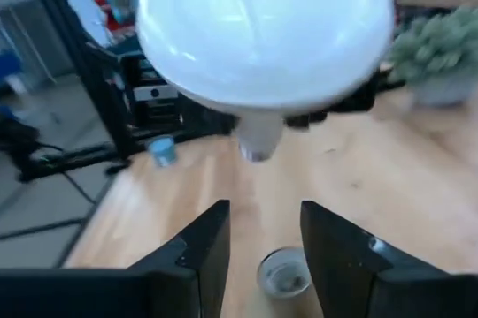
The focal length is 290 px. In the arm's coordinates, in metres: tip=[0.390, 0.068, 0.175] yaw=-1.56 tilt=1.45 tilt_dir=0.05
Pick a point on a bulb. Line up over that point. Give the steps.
Bulb: at (233, 49)
Where the gripper would land: below the picture
Gap right in the picture ≈ 0.001 m
Gap up in the picture ≈ 0.025 m
Picture right, in the arm's axes = (cos(yaw), sin(yaw)) = (cos(-1.56), sin(-1.56)) = (0.011, -1.000)
Picture up, in the arm's axes = (-sin(yaw), cos(yaw)) = (1.000, 0.011)
Move = gap right · picture right + gap up · picture up = 0.001 · (0.011, -1.000) + 0.025 · (1.000, 0.011) = (0.025, -0.001) m
Goal = tip + move = (0.390, 0.068) + (0.025, -0.001) = (0.415, 0.067) m
Length of the move = √(0.025² + (-0.001)²) = 0.025 m
Lined up before the move (within 0.02 m)? 0.025 ≥ 0.02, so no
